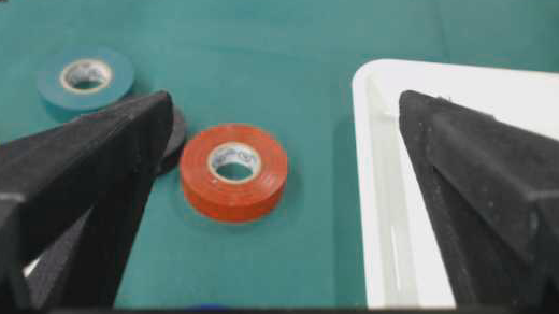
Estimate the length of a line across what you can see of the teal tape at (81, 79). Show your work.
Actual size ≈ 6.9 cm
Opposite edges: (38, 79), (133, 79)
Apparent size = 133 - 38 = 95 px
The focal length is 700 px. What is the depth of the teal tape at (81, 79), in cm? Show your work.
Distance = focal length · actual size / apparent size = 700 · 6.9 / 95 = 50.8 cm
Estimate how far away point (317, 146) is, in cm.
51.2
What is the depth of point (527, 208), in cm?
9.0
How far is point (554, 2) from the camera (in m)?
0.69
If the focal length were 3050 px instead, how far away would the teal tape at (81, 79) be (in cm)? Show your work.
Distance = focal length · actual size / apparent size = 3050 · 6.9 / 95 = 221.5 cm
